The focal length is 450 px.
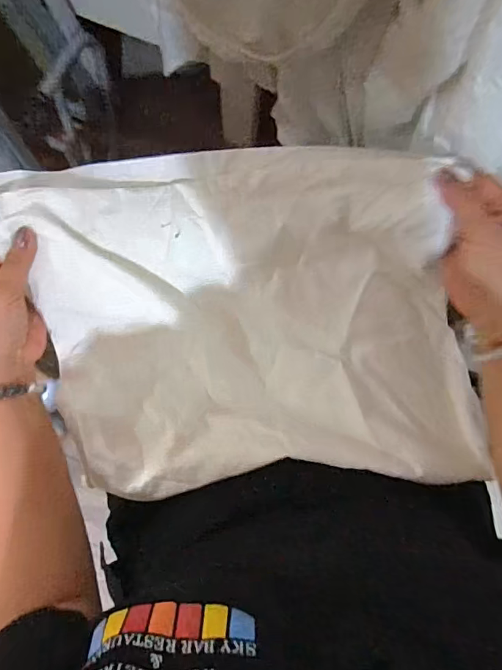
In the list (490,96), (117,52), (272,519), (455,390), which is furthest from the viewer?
(117,52)

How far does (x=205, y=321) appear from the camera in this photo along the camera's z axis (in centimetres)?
46.2

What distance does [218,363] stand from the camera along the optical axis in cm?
45.6

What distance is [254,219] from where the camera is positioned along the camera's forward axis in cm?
45.3

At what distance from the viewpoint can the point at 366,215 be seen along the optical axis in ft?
1.49

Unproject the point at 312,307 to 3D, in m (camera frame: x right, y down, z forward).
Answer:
(0.057, -0.026, 0.473)

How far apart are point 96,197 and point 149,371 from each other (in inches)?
6.61

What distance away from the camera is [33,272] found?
0.39 m

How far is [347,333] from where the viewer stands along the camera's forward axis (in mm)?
466

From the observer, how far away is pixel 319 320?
18.50 inches

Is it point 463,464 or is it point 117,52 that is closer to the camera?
point 463,464

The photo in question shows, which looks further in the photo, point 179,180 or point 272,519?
point 179,180

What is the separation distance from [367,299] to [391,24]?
0.26 metres

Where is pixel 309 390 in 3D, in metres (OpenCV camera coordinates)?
(0.053, 0.055, 0.448)

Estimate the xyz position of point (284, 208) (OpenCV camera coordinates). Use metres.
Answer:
(0.027, -0.118, 0.451)

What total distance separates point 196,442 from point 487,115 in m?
0.38

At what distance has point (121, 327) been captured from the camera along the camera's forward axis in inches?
16.74

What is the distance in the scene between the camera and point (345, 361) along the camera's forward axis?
0.46m

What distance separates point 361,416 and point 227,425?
122 mm

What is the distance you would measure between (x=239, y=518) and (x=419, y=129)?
1.463ft

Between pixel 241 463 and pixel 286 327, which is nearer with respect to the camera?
pixel 241 463

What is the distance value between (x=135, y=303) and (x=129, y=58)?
91.7 cm

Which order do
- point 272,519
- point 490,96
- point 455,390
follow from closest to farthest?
point 272,519 → point 490,96 → point 455,390
